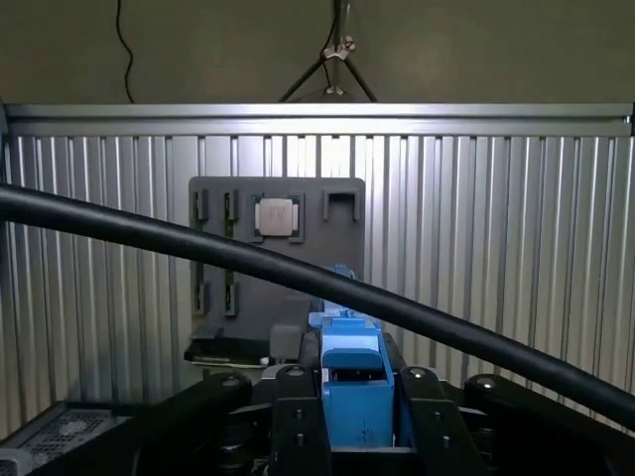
Is point (609, 29) or is point (526, 242) the farther one from the camera? Answer in JSON. -> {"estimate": "point (609, 29)"}
Measure point (287, 145) to point (223, 385), straight line. Answer in cm. A rough figure will do. Answer in JSON. -> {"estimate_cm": 39}
How far is point (287, 145) from where the picture was taken (cm)? A rough figure will do. Answer in JSON. -> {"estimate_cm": 46}
Can you tell how far point (466, 126) is from the camera (cm)? A rough figure will do. Answer in JSON. -> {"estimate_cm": 45}
Between point (223, 385) and point (400, 16), which is at greater depth? Answer in JSON. -> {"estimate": "point (400, 16)"}
Work out how far point (145, 279) is from the camera's viewpoint. Answer in cm. A rough figure will do. Answer in JSON. -> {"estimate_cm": 48}
What's the straight distance from point (526, 242) over to point (609, 29) (cm)? A rough figure will do. Answer in JSON. -> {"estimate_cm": 132}
